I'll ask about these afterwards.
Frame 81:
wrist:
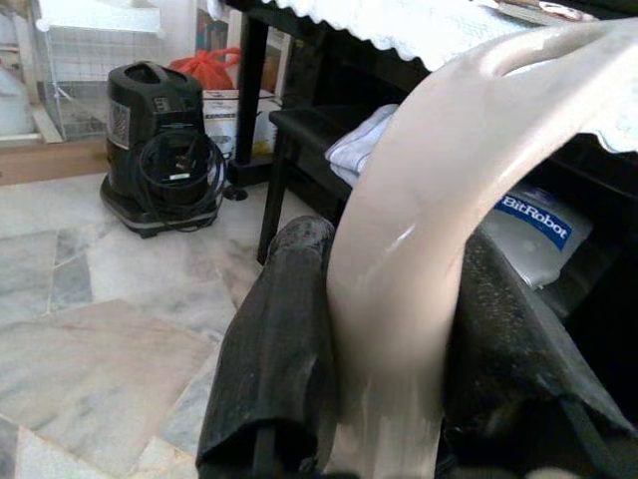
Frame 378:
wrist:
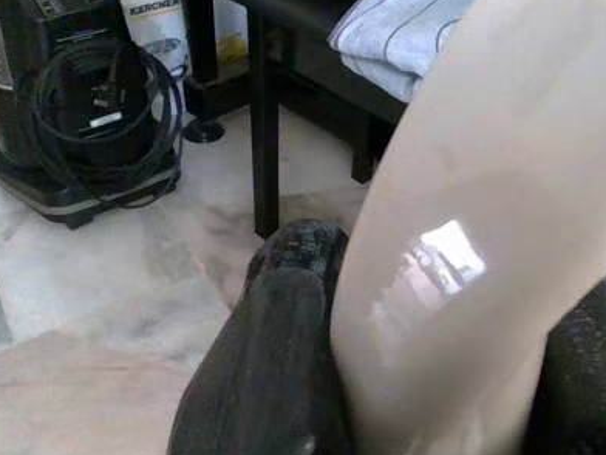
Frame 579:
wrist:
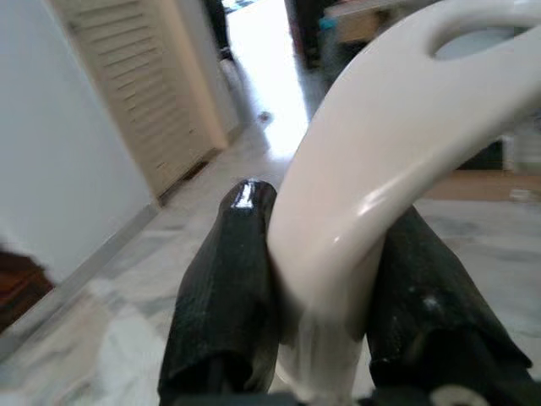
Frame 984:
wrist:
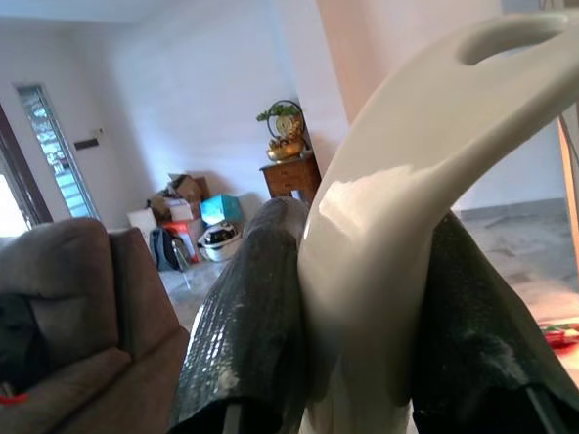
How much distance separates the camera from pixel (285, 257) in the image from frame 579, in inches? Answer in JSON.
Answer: {"result_in": 2.4}
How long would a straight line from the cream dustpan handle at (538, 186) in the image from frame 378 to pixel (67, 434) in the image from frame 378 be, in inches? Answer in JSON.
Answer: {"result_in": 34.5}
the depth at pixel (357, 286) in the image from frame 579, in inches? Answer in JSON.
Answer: {"result_in": 2.4}
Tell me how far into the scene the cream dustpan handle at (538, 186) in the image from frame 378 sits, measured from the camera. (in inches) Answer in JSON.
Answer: {"result_in": 3.2}
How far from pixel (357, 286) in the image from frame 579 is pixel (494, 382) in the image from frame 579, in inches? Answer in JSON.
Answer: {"result_in": 1.5}
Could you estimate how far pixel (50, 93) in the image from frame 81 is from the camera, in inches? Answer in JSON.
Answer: {"result_in": 55.2}
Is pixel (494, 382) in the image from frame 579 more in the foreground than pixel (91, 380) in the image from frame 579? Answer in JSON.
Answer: {"result": true}
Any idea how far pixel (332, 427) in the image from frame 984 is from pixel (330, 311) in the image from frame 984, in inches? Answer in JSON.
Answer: {"result_in": 1.0}
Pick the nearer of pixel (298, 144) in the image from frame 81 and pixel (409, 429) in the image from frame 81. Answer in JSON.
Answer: {"result": "pixel (409, 429) in the image from frame 81"}
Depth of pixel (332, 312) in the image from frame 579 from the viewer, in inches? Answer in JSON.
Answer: {"result_in": 2.5}
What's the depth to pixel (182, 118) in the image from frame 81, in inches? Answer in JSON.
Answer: {"result_in": 38.9}
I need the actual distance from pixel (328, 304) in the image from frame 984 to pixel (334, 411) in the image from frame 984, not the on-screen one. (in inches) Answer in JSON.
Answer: {"result_in": 0.9}
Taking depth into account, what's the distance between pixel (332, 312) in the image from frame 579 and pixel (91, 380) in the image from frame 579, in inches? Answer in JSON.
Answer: {"result_in": 42.9}
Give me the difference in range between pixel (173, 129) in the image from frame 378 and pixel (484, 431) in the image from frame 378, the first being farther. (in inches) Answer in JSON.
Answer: {"result_in": 42.1}
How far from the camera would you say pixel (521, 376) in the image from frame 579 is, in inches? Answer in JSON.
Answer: {"result_in": 2.8}
